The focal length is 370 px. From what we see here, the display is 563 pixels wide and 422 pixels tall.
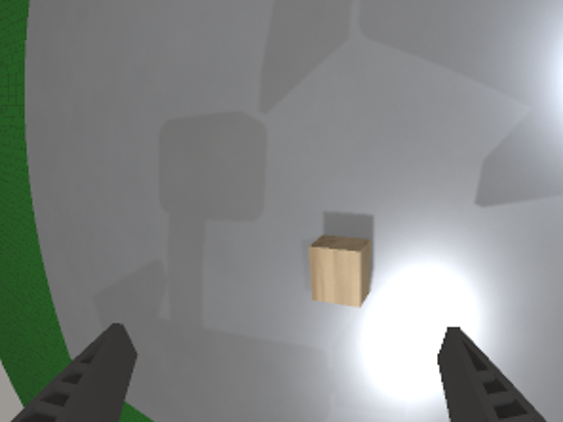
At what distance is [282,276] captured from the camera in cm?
17.7

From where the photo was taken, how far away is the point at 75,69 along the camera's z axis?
0.221 metres

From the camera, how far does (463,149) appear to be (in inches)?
4.82

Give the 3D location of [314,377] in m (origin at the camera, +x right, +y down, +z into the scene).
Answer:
(0.017, 0.090, 0.186)

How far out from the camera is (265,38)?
0.149 metres

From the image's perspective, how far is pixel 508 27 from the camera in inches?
4.01

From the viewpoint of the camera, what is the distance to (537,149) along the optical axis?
10.8 cm

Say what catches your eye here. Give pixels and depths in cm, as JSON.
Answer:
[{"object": "block", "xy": [341, 270], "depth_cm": 14.4}]

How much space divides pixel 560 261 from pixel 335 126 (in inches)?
4.14

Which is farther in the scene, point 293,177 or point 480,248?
point 293,177

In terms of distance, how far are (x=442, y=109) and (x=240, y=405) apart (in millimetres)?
217

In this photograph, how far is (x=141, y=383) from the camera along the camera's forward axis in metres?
0.287

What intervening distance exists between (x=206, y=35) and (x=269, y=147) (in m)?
0.065

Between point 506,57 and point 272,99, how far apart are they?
96 millimetres

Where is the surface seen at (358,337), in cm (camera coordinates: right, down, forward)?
(3.6, 6.0, 16.6)

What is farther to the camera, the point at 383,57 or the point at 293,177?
the point at 293,177

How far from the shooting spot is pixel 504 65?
0.350ft
